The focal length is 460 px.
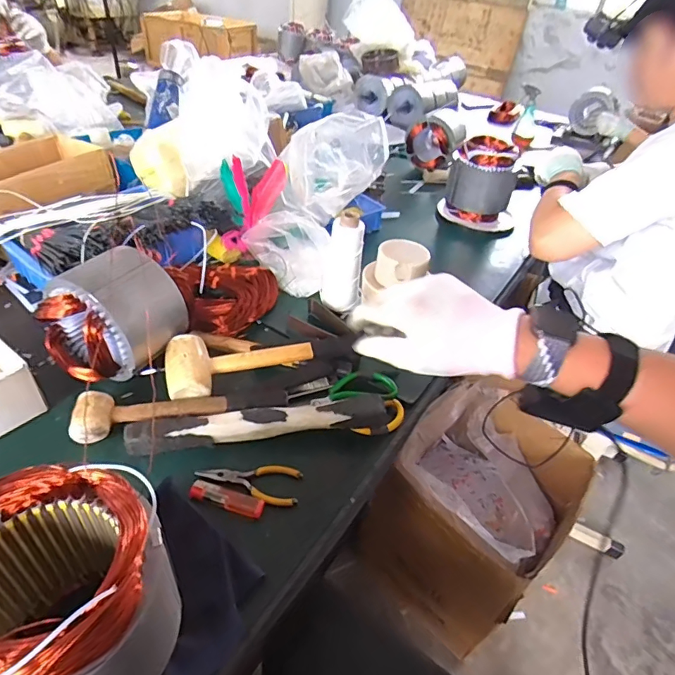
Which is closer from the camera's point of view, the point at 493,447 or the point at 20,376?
the point at 20,376

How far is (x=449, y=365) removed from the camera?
1.268ft

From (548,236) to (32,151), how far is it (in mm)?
1067

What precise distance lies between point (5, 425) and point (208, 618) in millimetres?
354

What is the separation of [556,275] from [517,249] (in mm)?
147

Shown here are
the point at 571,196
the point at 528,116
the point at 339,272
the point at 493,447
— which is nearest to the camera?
the point at 339,272

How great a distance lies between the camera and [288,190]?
0.962m

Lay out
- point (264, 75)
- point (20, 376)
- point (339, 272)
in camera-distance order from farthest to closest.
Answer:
1. point (264, 75)
2. point (339, 272)
3. point (20, 376)

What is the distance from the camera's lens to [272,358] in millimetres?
652

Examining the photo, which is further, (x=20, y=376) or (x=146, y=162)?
(x=146, y=162)

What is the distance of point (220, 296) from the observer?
0.784 metres

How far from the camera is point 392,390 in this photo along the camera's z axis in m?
0.680

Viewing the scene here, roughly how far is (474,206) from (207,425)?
2.913 ft

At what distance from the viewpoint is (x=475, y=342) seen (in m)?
0.377

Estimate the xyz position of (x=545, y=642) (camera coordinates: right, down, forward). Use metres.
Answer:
(0.529, 0.776, 1.167)

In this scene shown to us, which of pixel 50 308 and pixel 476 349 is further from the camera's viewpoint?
pixel 50 308

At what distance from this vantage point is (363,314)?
1.360 ft

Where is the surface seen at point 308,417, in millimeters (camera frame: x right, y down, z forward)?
(-37, 103, 592)

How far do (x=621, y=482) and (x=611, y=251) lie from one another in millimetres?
831

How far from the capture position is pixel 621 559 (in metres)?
1.367

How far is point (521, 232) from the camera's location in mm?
1160

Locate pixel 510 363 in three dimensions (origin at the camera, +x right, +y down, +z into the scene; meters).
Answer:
(0.138, 0.020, 0.365)

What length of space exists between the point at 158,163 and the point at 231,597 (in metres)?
0.872
